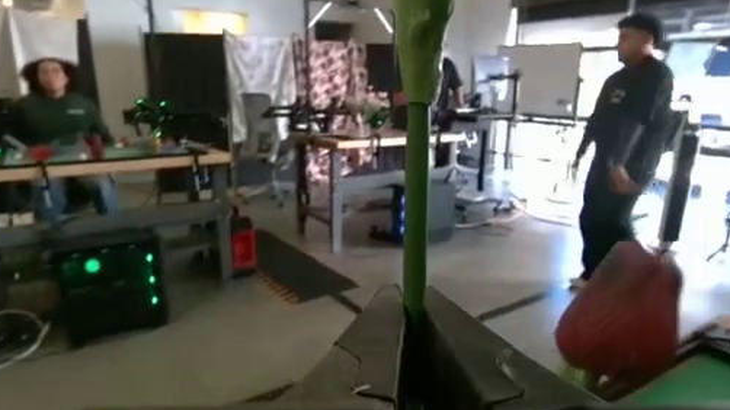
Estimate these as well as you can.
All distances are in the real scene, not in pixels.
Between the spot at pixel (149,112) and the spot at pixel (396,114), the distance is 194.3 cm.
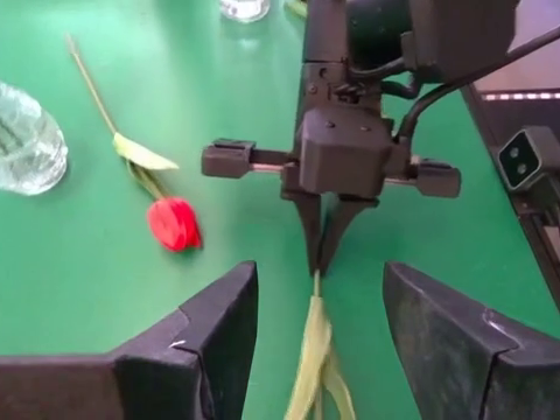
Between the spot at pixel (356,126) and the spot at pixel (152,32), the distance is 35.5 cm.
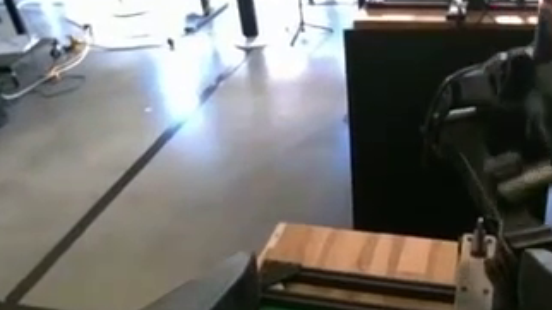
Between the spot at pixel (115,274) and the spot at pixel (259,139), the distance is 108.2 cm.
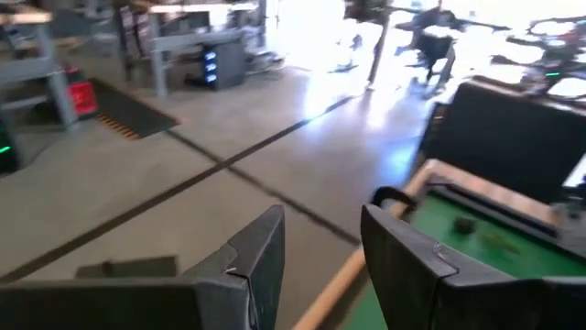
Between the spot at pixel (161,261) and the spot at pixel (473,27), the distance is 400.4 cm.
